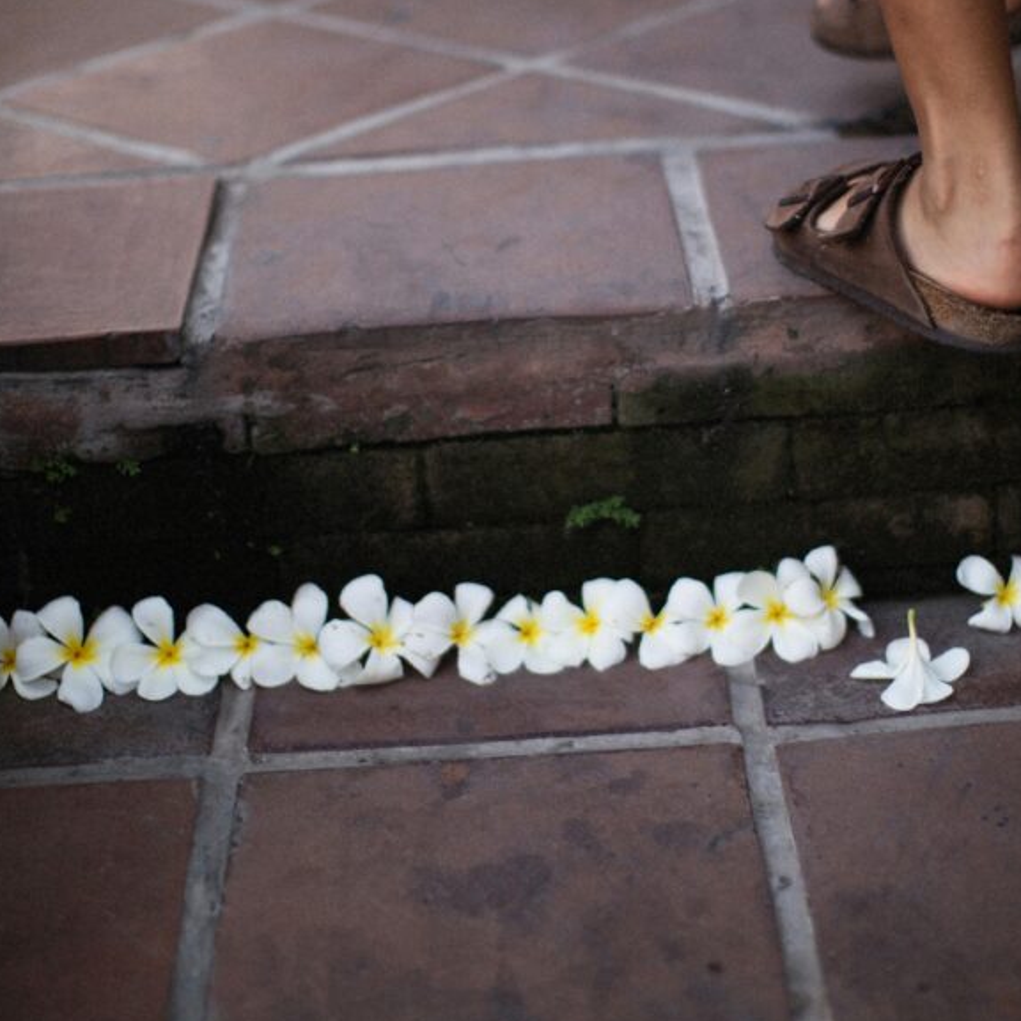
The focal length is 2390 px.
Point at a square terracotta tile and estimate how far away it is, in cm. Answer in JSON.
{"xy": [491, 709], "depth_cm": 147.7}
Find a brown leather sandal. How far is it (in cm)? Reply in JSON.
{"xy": [885, 259], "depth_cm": 146.6}
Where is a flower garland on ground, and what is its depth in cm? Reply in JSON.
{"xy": [339, 642], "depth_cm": 150.1}
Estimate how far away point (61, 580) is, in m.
1.55
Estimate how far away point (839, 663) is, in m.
1.50
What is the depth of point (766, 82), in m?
1.80
